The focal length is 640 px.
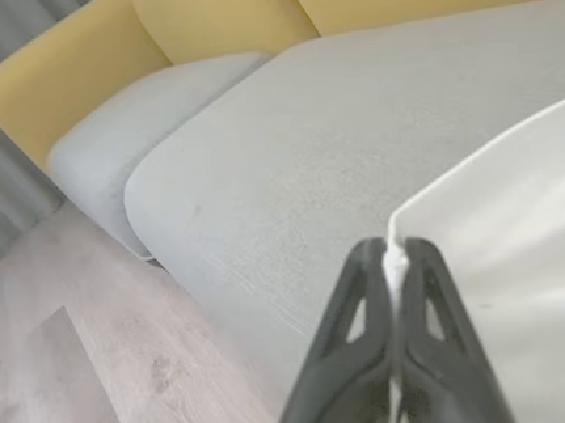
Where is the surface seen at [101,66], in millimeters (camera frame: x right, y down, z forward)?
(-650, -535, 2477)

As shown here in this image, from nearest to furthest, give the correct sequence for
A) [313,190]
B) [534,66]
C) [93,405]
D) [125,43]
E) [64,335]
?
[534,66] < [313,190] < [93,405] < [64,335] < [125,43]

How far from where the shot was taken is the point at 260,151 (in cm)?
88.5

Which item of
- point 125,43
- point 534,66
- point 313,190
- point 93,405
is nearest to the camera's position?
point 534,66

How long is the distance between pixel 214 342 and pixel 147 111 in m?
0.716

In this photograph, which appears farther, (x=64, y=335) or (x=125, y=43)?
(x=125, y=43)

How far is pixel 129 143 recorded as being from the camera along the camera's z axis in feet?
5.173

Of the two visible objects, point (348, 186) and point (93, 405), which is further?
point (93, 405)

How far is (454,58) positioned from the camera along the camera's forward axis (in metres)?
0.742

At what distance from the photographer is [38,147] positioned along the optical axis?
2528 millimetres

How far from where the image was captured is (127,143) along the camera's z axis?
1.591 meters

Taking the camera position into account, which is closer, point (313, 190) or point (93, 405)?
point (313, 190)

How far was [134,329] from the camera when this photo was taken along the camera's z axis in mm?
1612

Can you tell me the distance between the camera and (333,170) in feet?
2.251

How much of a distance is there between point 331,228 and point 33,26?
299.2cm

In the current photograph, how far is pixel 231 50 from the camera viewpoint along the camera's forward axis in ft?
6.366

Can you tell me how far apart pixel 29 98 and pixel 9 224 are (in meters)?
1.025

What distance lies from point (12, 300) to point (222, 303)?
6.261ft

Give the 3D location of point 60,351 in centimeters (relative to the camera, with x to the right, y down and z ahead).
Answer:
(-57.1, 36.8, 179.1)

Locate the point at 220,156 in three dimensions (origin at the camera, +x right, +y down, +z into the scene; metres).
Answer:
(-0.087, -0.082, 0.974)

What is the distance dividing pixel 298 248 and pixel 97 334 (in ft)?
4.062

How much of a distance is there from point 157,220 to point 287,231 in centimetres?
45.9

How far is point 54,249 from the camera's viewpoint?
270.1cm
